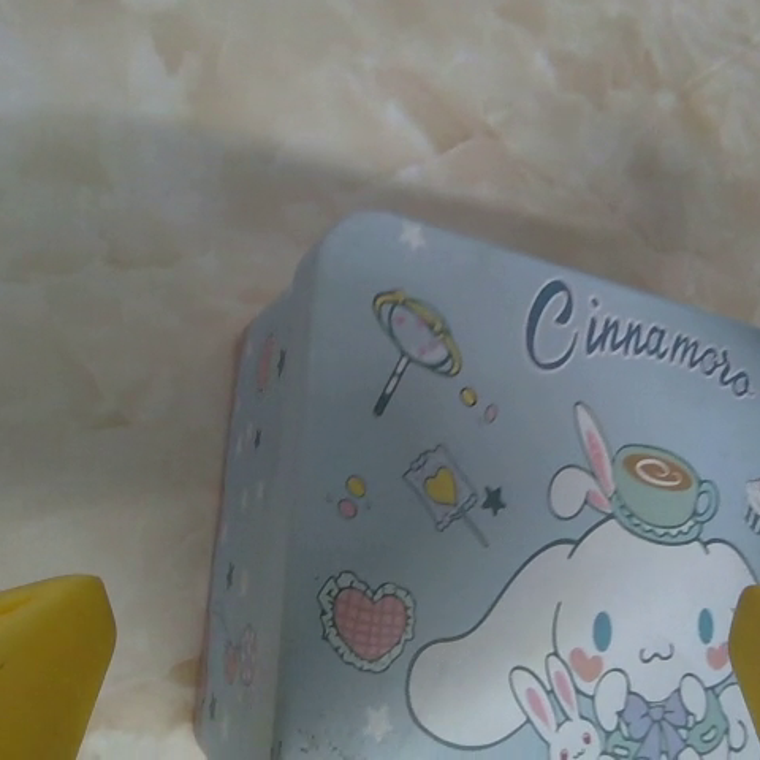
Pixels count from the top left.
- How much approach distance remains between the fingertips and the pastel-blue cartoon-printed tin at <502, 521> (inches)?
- 1.3 in
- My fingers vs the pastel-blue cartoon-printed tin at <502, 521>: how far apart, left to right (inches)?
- 0.6 in to the right
